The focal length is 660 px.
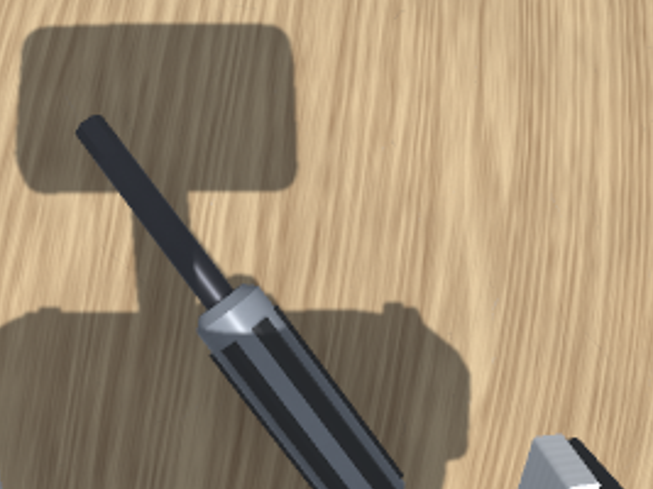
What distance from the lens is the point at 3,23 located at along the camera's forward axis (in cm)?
17.6

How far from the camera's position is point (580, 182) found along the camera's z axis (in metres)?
0.22

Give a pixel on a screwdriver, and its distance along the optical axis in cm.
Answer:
[262,358], 16.4 cm

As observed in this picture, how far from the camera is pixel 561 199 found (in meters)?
0.21

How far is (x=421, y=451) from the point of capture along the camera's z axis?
0.19 meters

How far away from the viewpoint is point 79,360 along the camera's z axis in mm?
173

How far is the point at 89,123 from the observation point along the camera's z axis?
6.50 inches

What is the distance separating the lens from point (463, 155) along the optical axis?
0.21 metres
